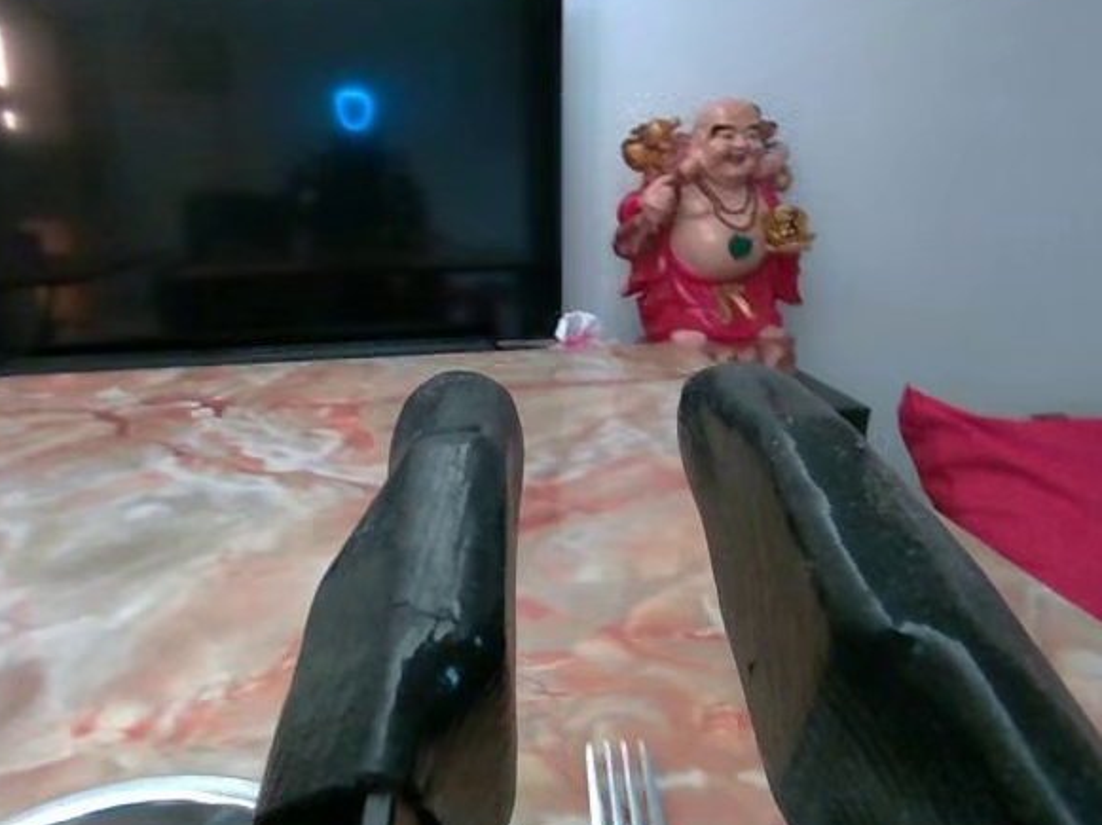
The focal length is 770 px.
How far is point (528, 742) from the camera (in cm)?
28.5
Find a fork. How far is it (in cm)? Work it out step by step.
Location: (626, 793)
Edges: (590, 808), (660, 801)
Apparent span = √((660 - 590)² + (808 - 801)²) = 70 px
True span ≈ 2.4 cm
Depth = focal length · true span / apparent span = 770 · 2.4 / 70 = 26.4 cm
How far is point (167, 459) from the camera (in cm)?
57.3
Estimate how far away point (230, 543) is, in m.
0.44
